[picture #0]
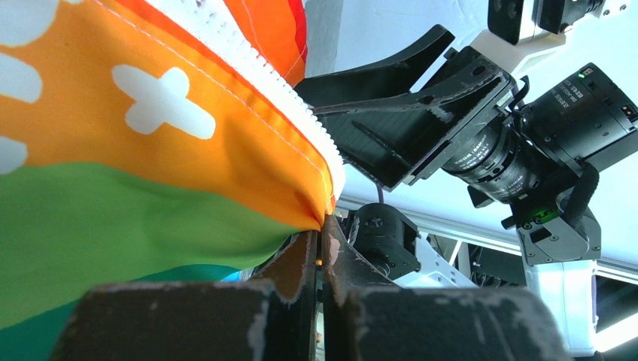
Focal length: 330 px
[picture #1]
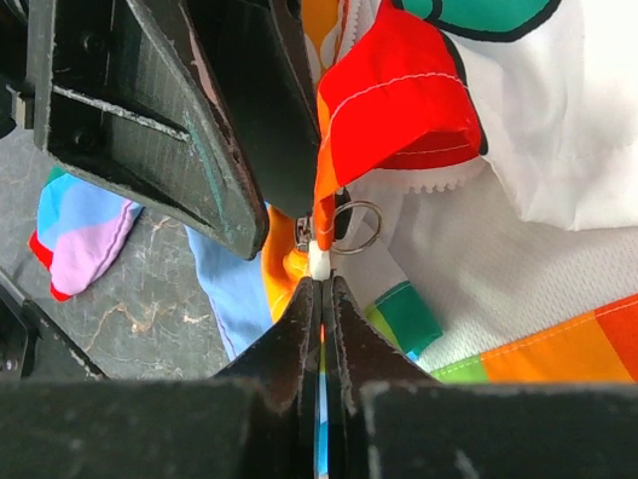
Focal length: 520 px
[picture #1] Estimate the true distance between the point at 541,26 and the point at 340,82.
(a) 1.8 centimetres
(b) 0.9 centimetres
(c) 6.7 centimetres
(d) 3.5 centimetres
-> (c)
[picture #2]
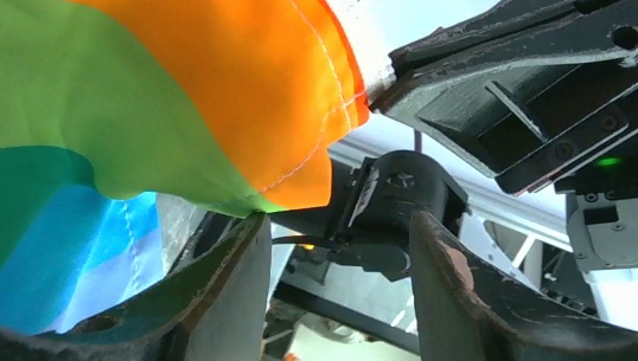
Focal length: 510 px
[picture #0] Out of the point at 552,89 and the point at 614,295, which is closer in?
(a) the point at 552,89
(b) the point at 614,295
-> (a)
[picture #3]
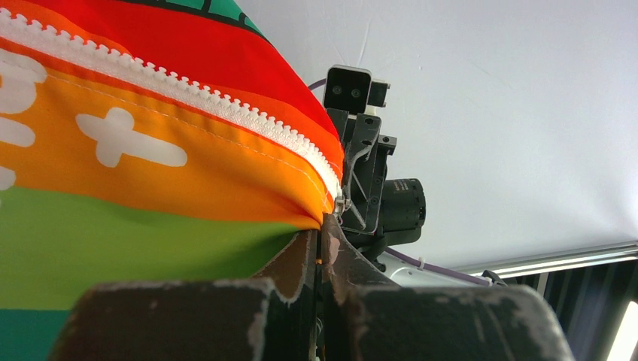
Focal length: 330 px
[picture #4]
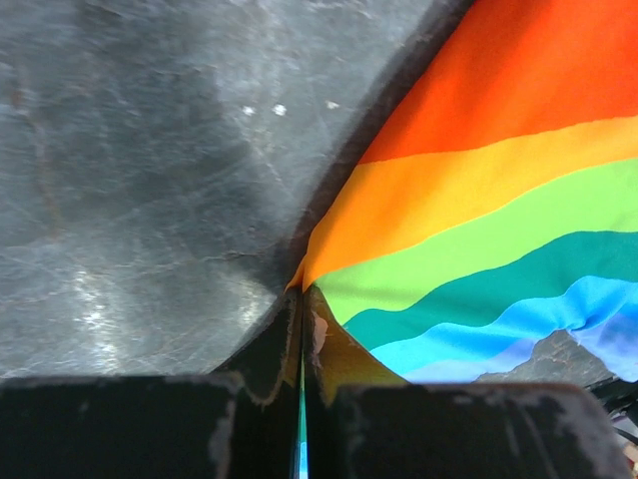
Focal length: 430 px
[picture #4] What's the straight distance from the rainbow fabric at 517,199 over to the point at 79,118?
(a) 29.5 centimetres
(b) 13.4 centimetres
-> (b)
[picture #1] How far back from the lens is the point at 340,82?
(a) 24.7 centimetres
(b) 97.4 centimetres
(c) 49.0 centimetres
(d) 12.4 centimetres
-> (d)
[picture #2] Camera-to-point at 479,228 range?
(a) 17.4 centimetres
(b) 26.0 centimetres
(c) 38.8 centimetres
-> (c)
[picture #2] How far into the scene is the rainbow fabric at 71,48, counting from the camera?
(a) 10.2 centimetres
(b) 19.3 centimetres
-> (a)
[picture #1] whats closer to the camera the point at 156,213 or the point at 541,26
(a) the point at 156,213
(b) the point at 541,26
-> (b)
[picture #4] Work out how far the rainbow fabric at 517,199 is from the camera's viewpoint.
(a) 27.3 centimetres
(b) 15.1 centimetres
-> (b)
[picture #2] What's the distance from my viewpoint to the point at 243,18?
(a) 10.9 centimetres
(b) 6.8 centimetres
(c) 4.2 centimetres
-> (a)
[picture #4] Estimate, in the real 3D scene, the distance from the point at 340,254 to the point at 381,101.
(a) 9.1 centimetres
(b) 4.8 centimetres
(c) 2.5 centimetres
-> (b)
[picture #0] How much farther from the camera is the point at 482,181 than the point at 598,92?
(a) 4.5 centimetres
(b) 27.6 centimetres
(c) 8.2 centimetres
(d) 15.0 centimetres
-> (a)
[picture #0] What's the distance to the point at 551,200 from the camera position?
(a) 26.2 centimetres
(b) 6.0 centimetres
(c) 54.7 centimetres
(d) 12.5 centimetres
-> (a)
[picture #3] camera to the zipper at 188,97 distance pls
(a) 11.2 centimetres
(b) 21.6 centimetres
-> (a)
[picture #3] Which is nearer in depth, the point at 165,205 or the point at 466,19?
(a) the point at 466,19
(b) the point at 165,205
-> (b)
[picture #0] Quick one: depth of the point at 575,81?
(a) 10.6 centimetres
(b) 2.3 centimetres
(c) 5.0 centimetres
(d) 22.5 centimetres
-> (d)
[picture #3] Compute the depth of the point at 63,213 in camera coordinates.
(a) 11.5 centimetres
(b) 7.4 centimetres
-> (a)
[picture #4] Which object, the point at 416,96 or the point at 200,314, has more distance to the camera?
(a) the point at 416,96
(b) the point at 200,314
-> (b)
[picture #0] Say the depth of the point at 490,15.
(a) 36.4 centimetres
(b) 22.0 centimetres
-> (b)
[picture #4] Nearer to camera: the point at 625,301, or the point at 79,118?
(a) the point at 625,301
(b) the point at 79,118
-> (b)
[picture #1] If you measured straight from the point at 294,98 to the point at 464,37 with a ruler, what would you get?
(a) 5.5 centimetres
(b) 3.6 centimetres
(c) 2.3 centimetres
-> (a)
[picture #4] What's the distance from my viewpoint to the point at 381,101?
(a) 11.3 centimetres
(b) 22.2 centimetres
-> (a)
